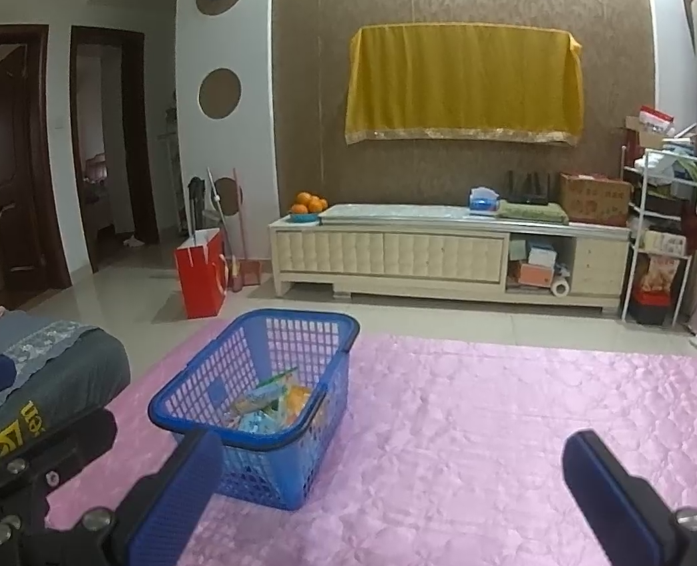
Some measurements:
[request] Find the real distance, not the image one, between the bare pink cloth near (525, 460) and the snacks near (274, 401).
[reply] 32.6 cm.
[request] If I'm looking through this camera, how far away is the snacks near (274, 401)?
[reply] 51.4 cm.
[request] Looking at this photo, what's the depth of the bare pink cloth near (525, 460)?
[reply] 42.2 cm.
[request] depth of pixel (354, 219)
[reply] 186.3 cm.
[request] distance camera pixel (268, 417)
[reply] 45.0 cm.
